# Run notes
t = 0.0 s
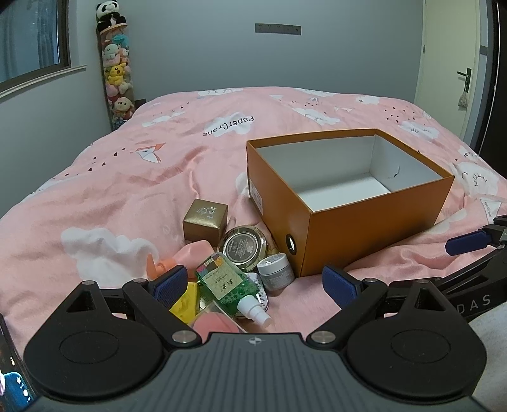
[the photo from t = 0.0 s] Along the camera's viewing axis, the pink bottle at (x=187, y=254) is 31.0 cm out.
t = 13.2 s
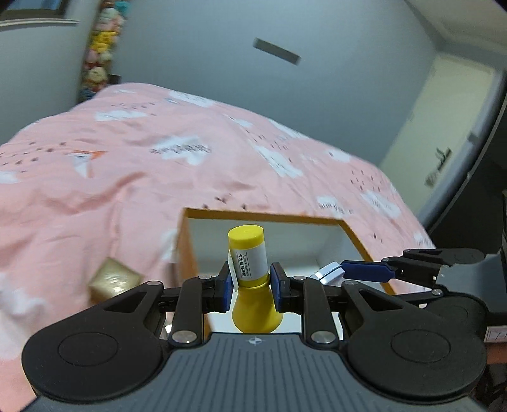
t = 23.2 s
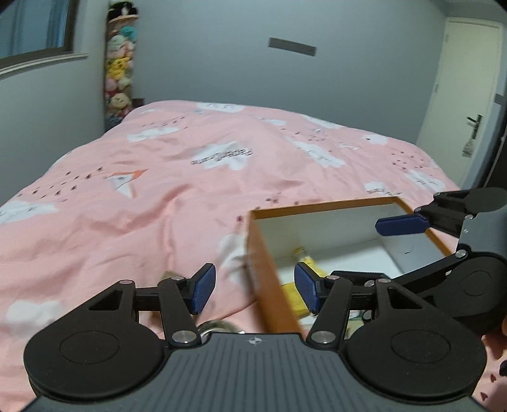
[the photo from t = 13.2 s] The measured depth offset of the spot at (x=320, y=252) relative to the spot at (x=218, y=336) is 41.6 cm.
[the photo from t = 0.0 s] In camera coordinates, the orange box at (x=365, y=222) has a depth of 26.2 cm.
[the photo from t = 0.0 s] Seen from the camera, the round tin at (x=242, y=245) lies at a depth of 32.8 cm.
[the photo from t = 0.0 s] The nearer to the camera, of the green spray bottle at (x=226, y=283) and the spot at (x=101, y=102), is the green spray bottle at (x=226, y=283).
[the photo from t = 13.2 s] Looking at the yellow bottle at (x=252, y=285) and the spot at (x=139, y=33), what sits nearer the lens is the yellow bottle at (x=252, y=285).
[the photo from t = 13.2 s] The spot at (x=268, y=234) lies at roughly 39.3 cm from the camera.
